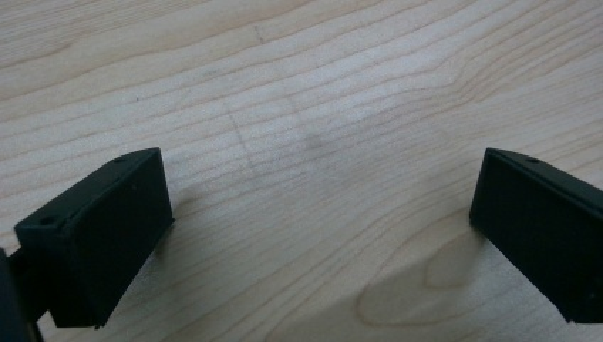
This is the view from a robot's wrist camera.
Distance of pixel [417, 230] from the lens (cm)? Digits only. 9.9
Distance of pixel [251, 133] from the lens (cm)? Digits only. 10.8
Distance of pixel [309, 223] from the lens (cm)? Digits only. 9.9
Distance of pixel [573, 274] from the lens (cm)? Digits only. 6.2
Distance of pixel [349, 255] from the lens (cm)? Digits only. 9.6
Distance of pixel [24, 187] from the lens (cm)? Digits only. 10.0
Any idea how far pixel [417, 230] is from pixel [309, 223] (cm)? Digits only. 3.5
